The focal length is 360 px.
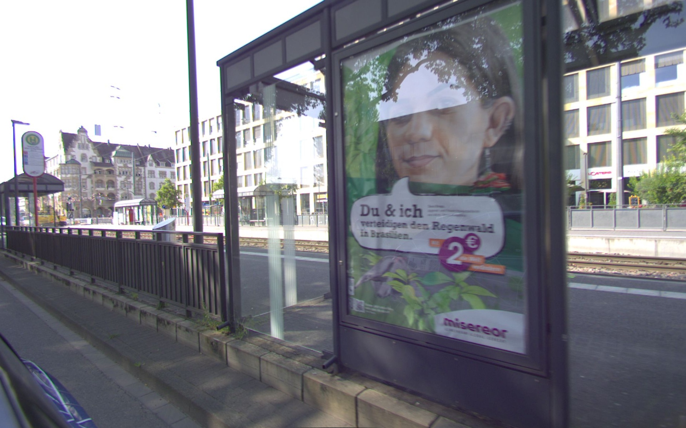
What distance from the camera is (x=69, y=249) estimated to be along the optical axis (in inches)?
283

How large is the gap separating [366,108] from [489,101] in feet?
2.65

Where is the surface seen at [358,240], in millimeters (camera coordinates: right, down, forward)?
(920, 1221, 15853)

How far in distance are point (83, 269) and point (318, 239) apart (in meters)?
11.7

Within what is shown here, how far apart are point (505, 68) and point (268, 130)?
1867 millimetres

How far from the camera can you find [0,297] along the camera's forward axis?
23.3ft

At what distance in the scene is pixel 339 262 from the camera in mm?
7004

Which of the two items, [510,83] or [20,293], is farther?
[20,293]

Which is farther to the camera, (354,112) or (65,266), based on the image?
(65,266)

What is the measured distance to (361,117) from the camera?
91.3 inches

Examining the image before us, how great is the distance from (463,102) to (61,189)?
1741 cm

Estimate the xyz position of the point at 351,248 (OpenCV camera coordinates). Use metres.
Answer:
(0.52, 1.29, 13.11)

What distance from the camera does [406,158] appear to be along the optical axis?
2148 mm

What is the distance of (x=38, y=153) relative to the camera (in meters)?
11.0

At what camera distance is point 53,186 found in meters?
14.3

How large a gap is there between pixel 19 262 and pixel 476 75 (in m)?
13.3

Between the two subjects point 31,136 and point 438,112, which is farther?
point 31,136

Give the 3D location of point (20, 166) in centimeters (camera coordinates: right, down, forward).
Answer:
(-945, -133, 1062)

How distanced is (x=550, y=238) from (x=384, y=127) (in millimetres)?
1095

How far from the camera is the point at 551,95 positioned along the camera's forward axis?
1.61 m

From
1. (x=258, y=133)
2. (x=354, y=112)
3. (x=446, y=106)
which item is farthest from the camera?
(x=258, y=133)

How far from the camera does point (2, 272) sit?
977 cm

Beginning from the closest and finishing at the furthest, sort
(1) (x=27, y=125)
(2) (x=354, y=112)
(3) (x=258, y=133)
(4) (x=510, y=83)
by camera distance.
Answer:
(4) (x=510, y=83)
(2) (x=354, y=112)
(3) (x=258, y=133)
(1) (x=27, y=125)
